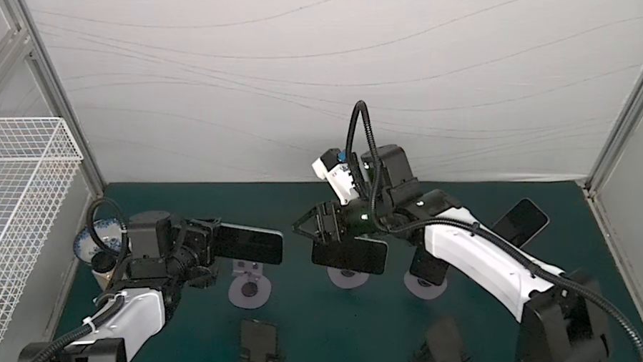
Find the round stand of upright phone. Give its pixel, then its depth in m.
(423, 288), 1.049 m
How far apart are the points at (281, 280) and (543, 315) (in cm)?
61.6
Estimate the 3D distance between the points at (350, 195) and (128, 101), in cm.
55.4
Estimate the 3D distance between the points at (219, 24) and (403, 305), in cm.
65.0
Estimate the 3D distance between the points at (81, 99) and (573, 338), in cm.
101.0
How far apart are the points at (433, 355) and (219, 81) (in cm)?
66.5
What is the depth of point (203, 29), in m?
0.970
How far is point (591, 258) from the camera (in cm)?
112.4
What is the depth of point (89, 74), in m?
1.025
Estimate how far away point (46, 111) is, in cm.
106.6
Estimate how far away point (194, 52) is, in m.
1.000
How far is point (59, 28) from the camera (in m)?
0.963
